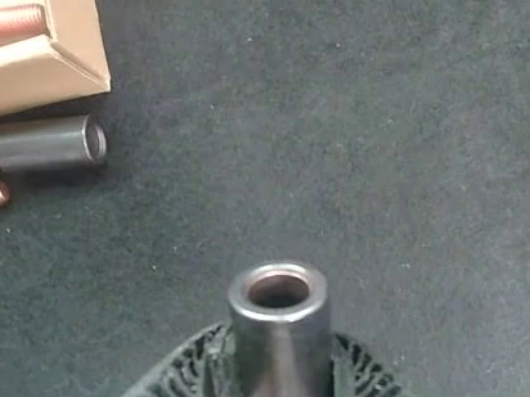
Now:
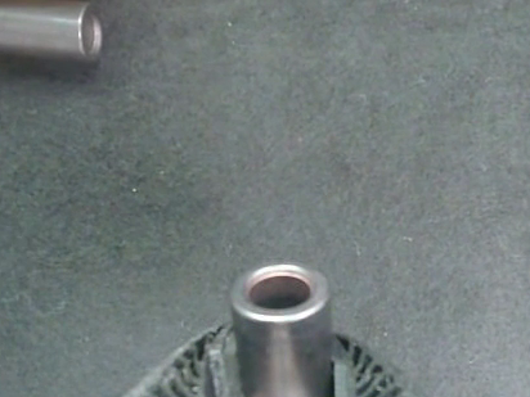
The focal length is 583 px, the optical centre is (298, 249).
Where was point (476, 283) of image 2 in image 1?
[479, 294]
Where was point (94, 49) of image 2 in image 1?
[100, 152]
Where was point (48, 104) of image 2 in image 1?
[69, 207]
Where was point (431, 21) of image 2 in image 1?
[388, 67]
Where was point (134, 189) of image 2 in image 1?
[154, 267]
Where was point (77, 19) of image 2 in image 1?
[81, 131]
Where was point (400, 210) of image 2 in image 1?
[394, 240]
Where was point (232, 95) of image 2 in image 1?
[224, 168]
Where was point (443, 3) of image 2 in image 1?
[395, 49]
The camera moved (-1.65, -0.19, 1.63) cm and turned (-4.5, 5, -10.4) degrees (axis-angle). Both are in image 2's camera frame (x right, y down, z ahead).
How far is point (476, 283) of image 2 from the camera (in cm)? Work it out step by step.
In image 1: (479, 294)
Lens distortion: small
Without the rotation = (479, 294) rotated by (4.5, -5, 10.4) degrees = (417, 274)
Disparity in x = 417 - 476 = -59 px
Pixels from centre = 417 - 298 = 119 px
Depth = (focal length * move right - pixels from centre * move ahead) / disparity = (583 * (-1.65) - 119 * 1.63) / (-59) = (-961.95 - 193.97) / (-59) = -1155.92 / (-59) = 19.6 cm
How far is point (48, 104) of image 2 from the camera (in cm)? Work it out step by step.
In image 1: (69, 207)
Lens distortion: small
Without the rotation = (69, 207) rotated by (4.5, -5, 10.4) degrees = (22, 111)
Disparity in x = 22 - 48 = -26 px
Pixels from centre = 22 - 298 = -276 px
Depth = (focal length * move right - pixels from centre * move ahead) / disparity = (583 * (-1.65) - (-276) * 1.63) / (-26) = (-961.95 - (-449.88)) / (-26) = -512.07 / (-26) = 19.7 cm
